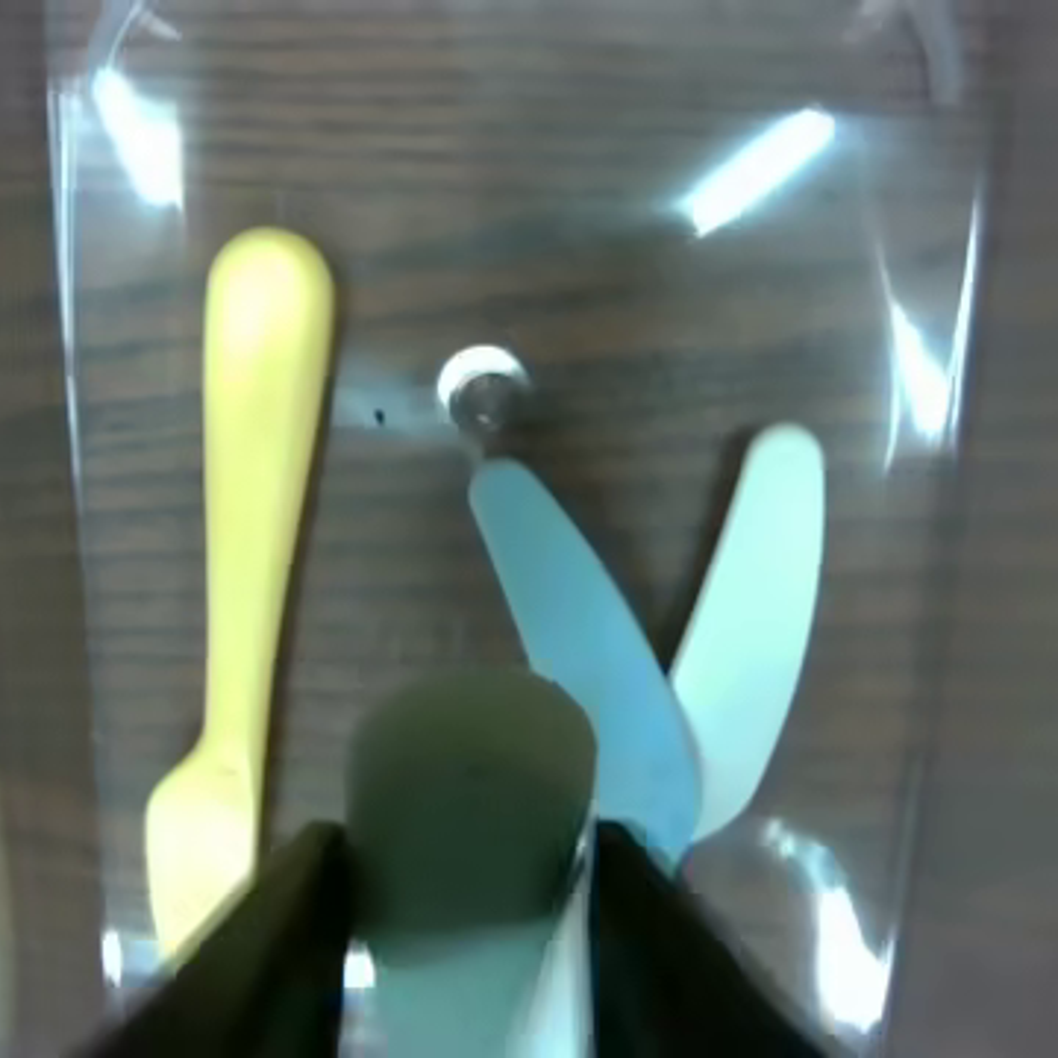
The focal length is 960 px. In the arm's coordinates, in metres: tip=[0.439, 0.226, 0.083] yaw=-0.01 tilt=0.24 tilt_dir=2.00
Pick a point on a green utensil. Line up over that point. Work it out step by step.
Green utensil: at (465, 792)
Going straight down, the gripper lands at: (448, 875)
Error right in the image ≈ 0.002 m
Error up in the image ≈ 0.014 m
Image right, in the arm's axes = (cos(yaw), sin(yaw)) = (cos(-0.01), sin(-0.01)) = (1.000, -0.010)
Image up, in the arm's axes = (-sin(yaw), cos(yaw)) = (0.010, 1.000)
Move = error right × image right + error up × image up = 0.002 × (1.000, -0.010) + 0.014 × (0.010, 1.000) = (0.002, 0.014) m
Goal = tip + move = (0.439, 0.226) + (0.002, 0.014) = (0.441, 0.240) m
Length of the move = √(0.002² + 0.014²) = 0.014 m
Lined up to begin with (within 0.02 m)? 0.014 < 0.02, so yes
